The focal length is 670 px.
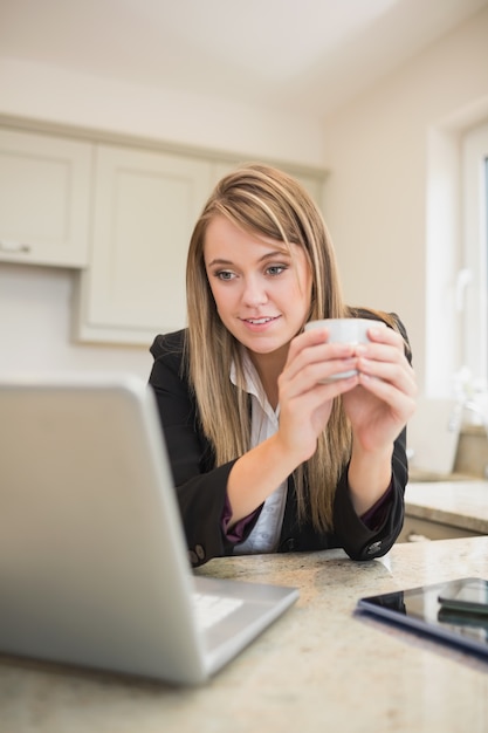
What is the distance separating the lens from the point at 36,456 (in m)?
0.44

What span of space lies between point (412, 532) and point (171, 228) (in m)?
1.91

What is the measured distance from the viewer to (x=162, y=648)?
1.53 ft

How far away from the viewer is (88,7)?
8.00 feet

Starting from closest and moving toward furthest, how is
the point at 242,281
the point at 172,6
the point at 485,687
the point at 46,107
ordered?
the point at 485,687, the point at 242,281, the point at 172,6, the point at 46,107

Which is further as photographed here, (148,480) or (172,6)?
(172,6)

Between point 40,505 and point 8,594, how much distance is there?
0.11 metres

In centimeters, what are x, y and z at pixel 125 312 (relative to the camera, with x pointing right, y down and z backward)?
(-52, -24, -297)

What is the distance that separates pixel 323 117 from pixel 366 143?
446 mm

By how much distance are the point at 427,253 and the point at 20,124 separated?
69.1 inches

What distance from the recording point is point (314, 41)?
2.64 m

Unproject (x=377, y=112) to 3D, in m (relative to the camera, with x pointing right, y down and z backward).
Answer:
(0.60, -1.15, -3.04)

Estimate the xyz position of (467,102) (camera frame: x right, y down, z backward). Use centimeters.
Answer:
(84, -99, -252)

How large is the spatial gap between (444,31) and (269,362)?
195 centimetres

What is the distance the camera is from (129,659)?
0.49 meters

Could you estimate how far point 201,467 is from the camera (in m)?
1.17

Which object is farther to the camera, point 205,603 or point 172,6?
point 172,6

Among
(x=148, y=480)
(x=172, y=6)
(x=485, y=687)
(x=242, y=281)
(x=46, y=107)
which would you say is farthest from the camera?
(x=46, y=107)

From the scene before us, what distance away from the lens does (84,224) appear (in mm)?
2926

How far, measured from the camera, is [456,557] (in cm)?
94

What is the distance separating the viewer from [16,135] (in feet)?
9.21

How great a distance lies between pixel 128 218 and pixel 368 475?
2.35m
